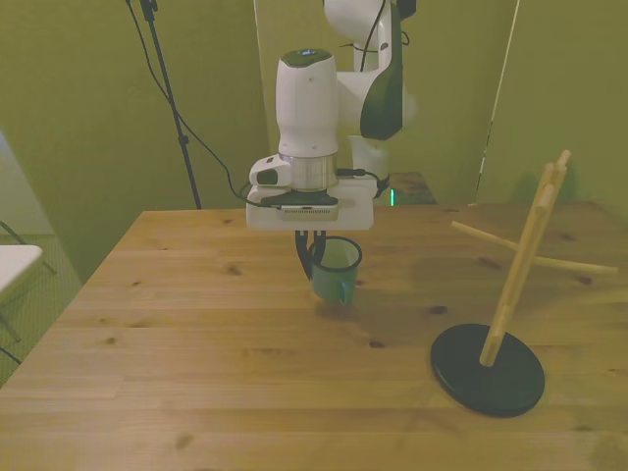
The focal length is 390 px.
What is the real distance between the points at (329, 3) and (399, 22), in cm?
13.6
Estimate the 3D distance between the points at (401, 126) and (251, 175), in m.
0.234
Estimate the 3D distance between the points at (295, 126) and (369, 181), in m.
0.143
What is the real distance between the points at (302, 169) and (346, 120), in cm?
10.7
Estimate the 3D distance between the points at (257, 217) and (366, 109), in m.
0.228
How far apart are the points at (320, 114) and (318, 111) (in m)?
0.005
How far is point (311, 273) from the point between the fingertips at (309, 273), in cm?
1.4
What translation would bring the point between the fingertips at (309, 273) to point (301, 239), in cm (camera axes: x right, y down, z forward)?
-1.2, -5.8, -4.3
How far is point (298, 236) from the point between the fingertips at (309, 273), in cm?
7.9
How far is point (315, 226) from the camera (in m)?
0.602
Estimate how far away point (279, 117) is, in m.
0.520
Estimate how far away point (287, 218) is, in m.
0.597
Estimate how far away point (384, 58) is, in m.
0.587
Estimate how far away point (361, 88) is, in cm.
54.9
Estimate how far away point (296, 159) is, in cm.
52.8
